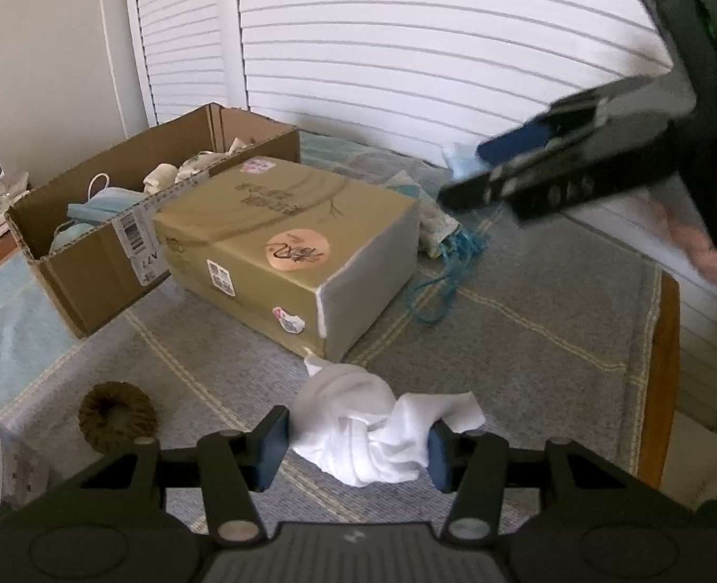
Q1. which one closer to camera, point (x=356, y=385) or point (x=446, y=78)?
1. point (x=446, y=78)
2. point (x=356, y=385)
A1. 2.

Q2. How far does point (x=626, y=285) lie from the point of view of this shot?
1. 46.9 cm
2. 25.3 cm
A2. 2.

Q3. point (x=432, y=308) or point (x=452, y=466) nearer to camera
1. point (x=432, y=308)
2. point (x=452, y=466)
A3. 2.

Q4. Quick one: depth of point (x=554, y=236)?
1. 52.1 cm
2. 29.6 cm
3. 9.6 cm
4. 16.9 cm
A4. 2.

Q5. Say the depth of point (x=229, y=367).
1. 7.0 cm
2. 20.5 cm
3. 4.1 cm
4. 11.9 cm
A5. 2.

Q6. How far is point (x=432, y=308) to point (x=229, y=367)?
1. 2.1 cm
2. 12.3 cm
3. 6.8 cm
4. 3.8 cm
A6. 2.

